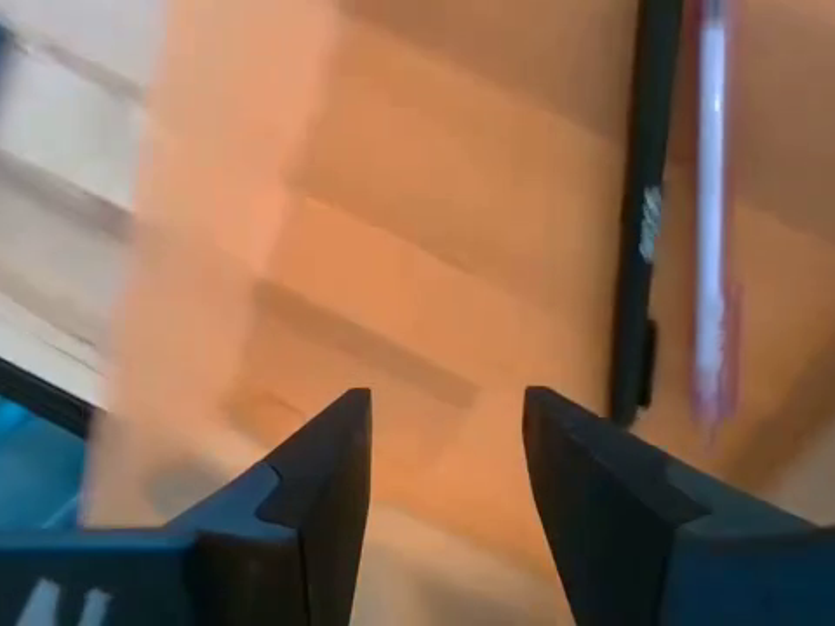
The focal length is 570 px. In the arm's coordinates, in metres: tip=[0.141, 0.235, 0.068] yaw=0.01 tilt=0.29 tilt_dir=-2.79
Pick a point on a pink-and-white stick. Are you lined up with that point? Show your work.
Pink-and-white stick: at (712, 261)
Going straight down, the gripper lands at: (505, 269)
Error right in the picture ≈ 0.057 m
Error up in the picture ≈ 0.009 m
Picture right, in the arm's axes = (cos(yaw), sin(yaw)) = (cos(0.01), sin(0.01)) = (1.000, 0.010)
Picture up, in the arm's axes = (-sin(yaw), cos(yaw)) = (-0.010, 1.000)
Move = error right × picture right + error up × picture up = 0.057 × (1.000, 0.010) + 0.009 × (-0.010, 1.000) = (0.057, 0.010) m
Target = tip + move = (0.141, 0.235) + (0.057, 0.010) = (0.198, 0.245) m
Distance to move = √(0.057² + 0.010²) = 0.058 m
Lined up (within 0.02 m)? 0.058 ≥ 0.02, so no
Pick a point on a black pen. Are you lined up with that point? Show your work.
Black pen: at (642, 226)
Going straight down, the gripper lands at: (505, 269)
Error right in the picture ≈ 0.037 m
Error up in the picture ≈ 0.019 m
Picture right, in the arm's axes = (cos(yaw), sin(yaw)) = (cos(0.01), sin(0.01)) = (1.000, 0.010)
Picture up, in the arm's axes = (-sin(yaw), cos(yaw)) = (-0.010, 1.000)
Move = error right × picture right + error up × picture up = 0.037 × (1.000, 0.010) + 0.019 × (-0.010, 1.000) = (0.037, 0.019) m
Target = tip + move = (0.141, 0.235) + (0.037, 0.019) = (0.178, 0.254) m
Distance to move = √(0.037² + 0.019²) = 0.042 m
Lined up (within 0.02 m)? 0.042 ≥ 0.02, so no
